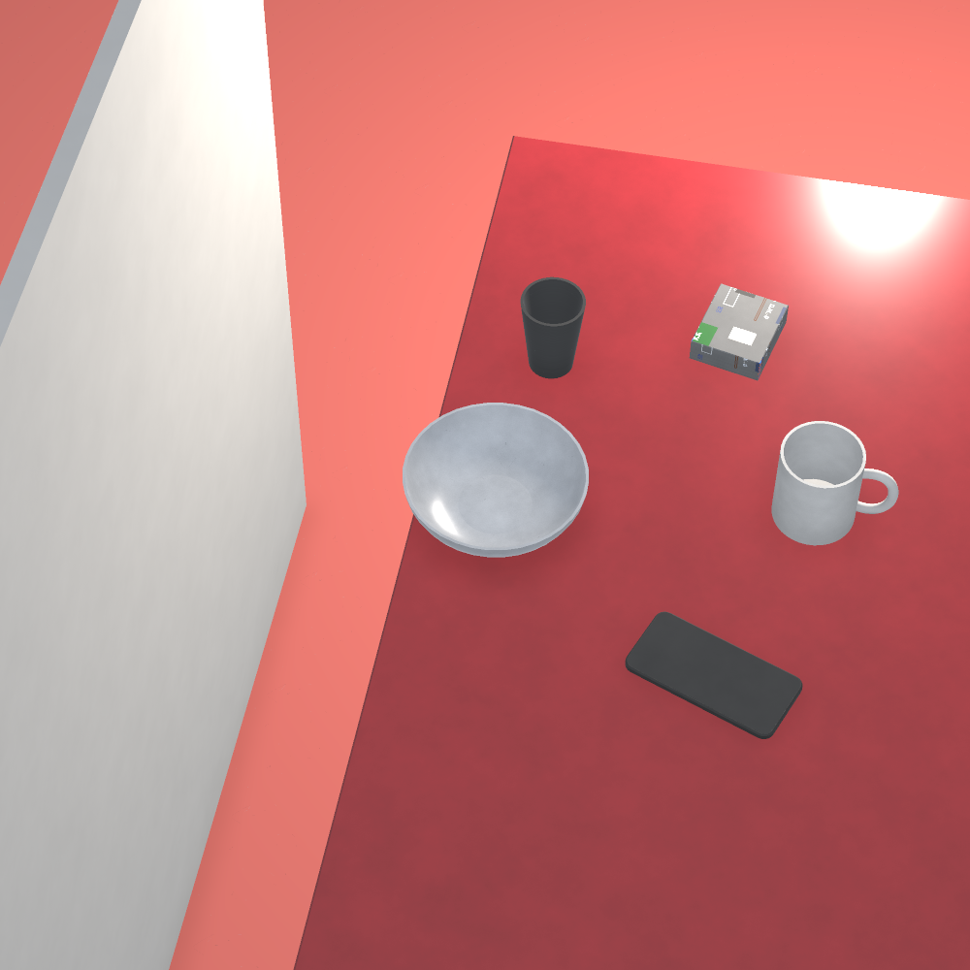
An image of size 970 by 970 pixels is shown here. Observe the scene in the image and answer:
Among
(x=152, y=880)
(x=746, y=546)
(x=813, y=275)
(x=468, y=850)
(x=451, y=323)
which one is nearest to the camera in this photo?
(x=468, y=850)

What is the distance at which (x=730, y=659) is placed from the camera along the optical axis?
239.7 cm

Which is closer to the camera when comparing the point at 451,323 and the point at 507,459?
the point at 507,459

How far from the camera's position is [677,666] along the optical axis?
94.14 inches

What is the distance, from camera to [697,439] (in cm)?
256.7

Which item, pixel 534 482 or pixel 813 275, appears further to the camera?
pixel 813 275

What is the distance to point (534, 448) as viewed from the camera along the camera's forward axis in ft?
8.320

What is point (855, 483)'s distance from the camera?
2.428 meters

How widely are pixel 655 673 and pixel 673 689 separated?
24 mm

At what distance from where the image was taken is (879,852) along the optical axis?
7.484 ft

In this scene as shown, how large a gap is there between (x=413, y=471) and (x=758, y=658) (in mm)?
385

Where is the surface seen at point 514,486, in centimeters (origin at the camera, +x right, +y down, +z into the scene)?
(2.9, 0.1, 252.5)

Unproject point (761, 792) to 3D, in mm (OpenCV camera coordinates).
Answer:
(252, 280, 2318)

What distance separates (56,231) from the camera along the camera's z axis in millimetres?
2139

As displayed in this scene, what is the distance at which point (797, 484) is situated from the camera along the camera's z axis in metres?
2.426

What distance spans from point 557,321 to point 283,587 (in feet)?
2.966

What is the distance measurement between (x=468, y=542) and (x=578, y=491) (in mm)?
119
